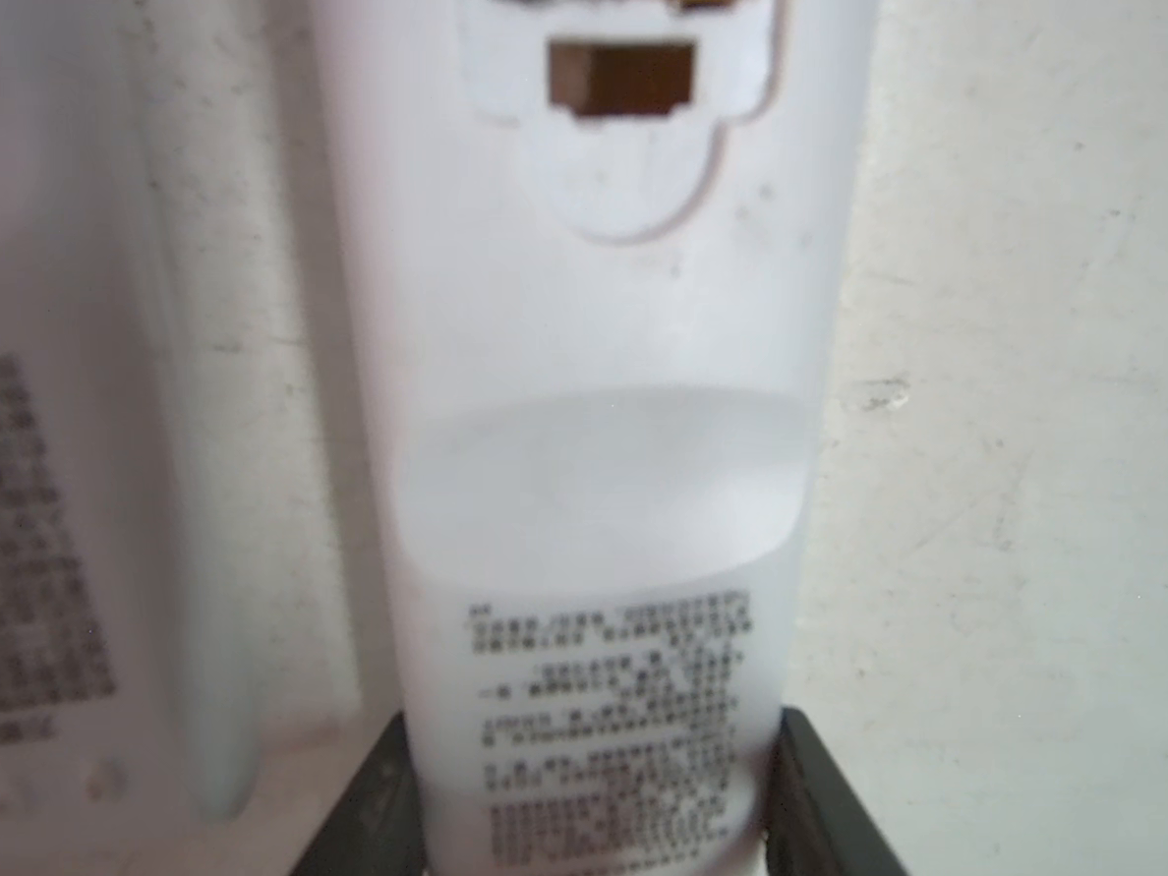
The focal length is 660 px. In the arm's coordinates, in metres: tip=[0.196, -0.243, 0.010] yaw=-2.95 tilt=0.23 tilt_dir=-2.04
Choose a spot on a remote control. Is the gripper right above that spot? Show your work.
Remote control: at (611, 289)
Where the gripper would land: (584, 762)
Offset right in the picture ≈ 0.001 m
Offset up in the picture ≈ 0.065 m
Picture right, in the arm's axes = (cos(yaw), sin(yaw)) = (cos(-2.95), sin(-2.95)) = (-0.982, -0.190)
Picture up, in the arm's axes = (-sin(yaw), cos(yaw)) = (0.190, -0.982)
Move = offset right × picture right + offset up × picture up = 0.001 × (-0.982, -0.190) + 0.065 × (0.190, -0.982) = (0.011, -0.064) m
New position = tip + move = (0.196, -0.243) + (0.011, -0.064) = (0.207, -0.307) m
Length of the move = √(0.011² + (-0.064)²) = 0.065 m
Lined up (within 0.02 m)? 0.065 ≥ 0.02, so no
